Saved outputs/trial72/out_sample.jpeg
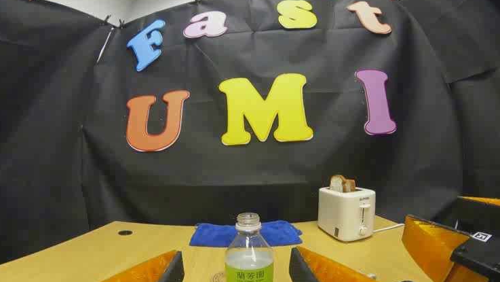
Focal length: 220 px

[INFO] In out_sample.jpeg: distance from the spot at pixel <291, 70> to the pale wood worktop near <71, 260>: 39.3 inches
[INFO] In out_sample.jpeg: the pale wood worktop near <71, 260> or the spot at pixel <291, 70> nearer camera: The pale wood worktop near <71, 260>
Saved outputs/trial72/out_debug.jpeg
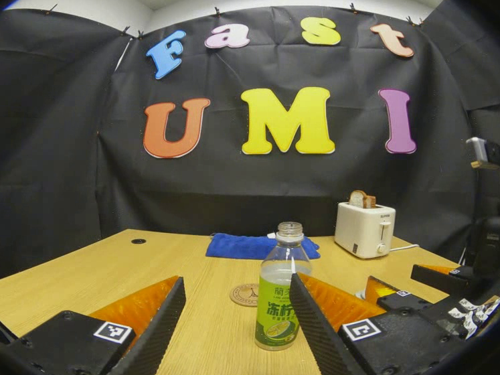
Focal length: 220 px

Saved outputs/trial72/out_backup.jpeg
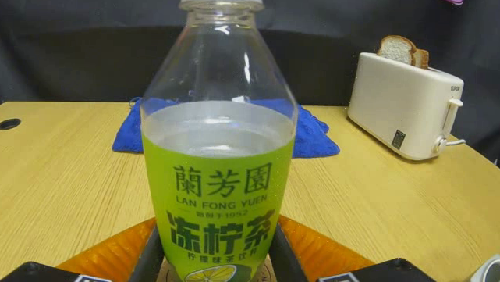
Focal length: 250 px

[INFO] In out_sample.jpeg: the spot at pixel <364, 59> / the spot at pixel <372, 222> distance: 28.0 inches
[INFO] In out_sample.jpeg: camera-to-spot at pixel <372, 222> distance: 18.6 inches
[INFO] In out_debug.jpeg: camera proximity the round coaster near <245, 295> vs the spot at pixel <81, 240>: The round coaster near <245, 295>
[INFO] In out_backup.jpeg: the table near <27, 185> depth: 7.3 inches
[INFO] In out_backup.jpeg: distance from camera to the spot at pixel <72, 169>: 9.1 inches
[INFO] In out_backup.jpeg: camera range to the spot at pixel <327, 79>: 18.7 inches
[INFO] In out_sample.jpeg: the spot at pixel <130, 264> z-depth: 13.9 inches
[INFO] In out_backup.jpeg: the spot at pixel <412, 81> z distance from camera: 11.3 inches
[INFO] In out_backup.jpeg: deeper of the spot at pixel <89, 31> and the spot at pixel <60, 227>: The spot at pixel <89, 31>
